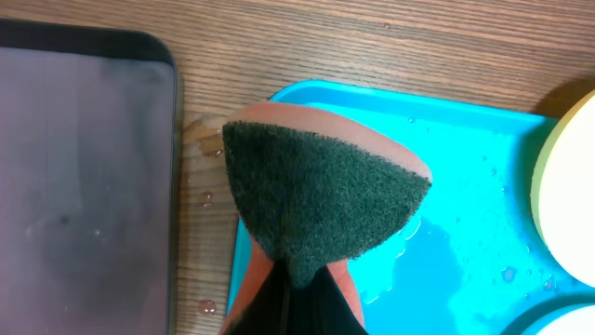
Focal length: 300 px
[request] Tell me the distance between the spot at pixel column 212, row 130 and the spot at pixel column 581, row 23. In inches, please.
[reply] 12.5 inches
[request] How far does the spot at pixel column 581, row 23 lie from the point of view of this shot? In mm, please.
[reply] 252 millimetres
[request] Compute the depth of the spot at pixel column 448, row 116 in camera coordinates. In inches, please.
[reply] 9.5 inches
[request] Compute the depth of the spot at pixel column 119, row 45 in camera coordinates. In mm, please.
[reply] 206 millimetres
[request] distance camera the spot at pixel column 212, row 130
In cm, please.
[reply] 23.7 centimetres
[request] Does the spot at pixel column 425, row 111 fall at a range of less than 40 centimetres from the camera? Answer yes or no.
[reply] yes
